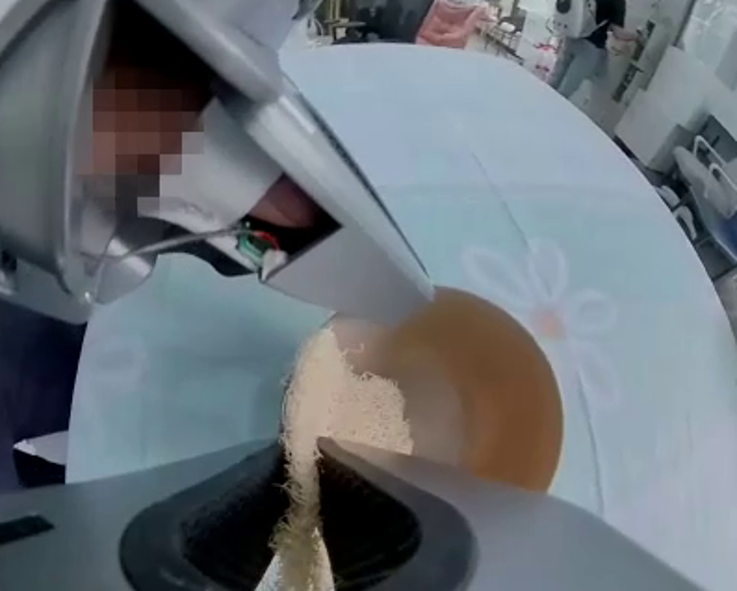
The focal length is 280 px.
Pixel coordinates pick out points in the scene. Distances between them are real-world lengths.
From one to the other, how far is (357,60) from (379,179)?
1.118ft

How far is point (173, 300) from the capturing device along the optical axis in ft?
0.574

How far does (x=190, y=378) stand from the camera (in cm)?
15.1

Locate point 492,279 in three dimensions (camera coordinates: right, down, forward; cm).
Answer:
(9.3, -1.2, 20.9)

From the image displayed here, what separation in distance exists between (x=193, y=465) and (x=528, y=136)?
47.1 centimetres

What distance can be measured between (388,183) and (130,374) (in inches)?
10.32

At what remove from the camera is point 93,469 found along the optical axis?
109mm

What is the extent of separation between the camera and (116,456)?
0.386 ft

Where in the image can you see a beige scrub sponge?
[335,417]

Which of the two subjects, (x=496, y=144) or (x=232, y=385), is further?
(x=496, y=144)

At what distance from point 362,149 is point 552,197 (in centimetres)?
19.9

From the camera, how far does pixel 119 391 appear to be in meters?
0.138

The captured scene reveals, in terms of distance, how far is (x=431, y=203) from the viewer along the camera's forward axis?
9.49 inches

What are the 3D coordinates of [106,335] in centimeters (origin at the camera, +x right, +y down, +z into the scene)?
(-19.7, 3.1, 15.4)

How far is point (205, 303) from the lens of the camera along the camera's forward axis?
177 millimetres

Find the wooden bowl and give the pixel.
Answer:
(494, 391)

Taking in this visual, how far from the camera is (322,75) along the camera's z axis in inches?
14.58

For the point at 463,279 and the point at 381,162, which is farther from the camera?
the point at 381,162

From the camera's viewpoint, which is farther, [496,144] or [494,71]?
[494,71]
